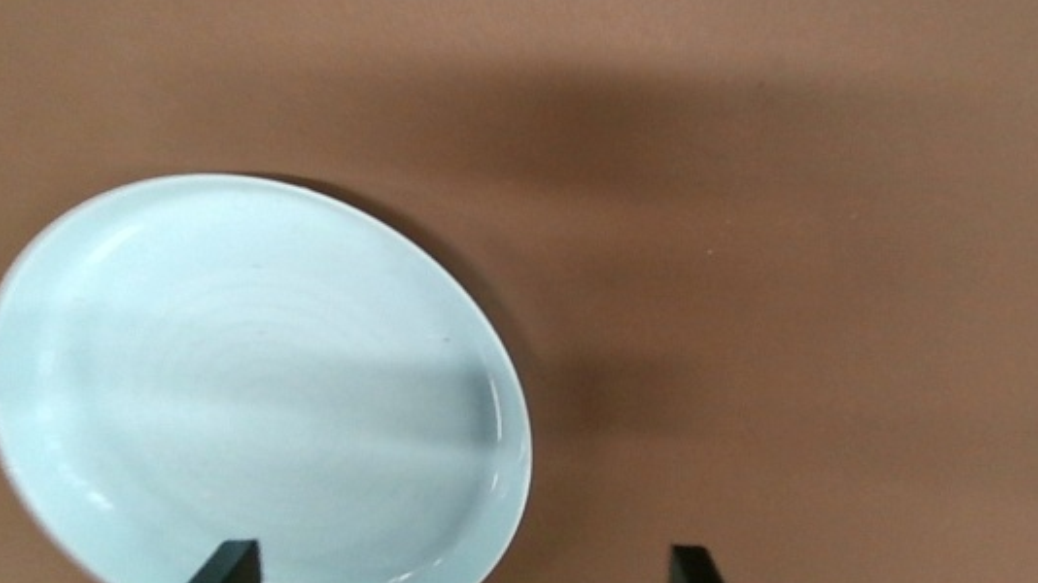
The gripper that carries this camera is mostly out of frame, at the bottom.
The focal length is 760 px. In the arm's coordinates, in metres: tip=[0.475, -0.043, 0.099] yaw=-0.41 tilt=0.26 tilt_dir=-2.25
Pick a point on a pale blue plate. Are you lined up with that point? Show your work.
Pale blue plate: at (255, 403)
Where the gripper would land: (505, 378)
Error right in the picture ≈ -0.090 m
Error up in the picture ≈ -0.016 m
Picture right, in the arm's axes = (cos(yaw), sin(yaw)) = (cos(-0.41), sin(-0.41)) = (0.917, -0.399)
Picture up, in the arm's axes = (-sin(yaw), cos(yaw)) = (0.399, 0.917)
Move = error right · picture right + error up · picture up = -0.090 · (0.917, -0.399) + (-0.016) · (0.399, 0.917) = (-0.089, 0.021) m
New position = tip + move = (0.475, -0.043) + (-0.089, 0.021) = (0.386, -0.022) m
Length of the move = √((-0.089)² + 0.021²) = 0.091 m
Lined up (within 0.02 m)? 0.091 ≥ 0.02, so no
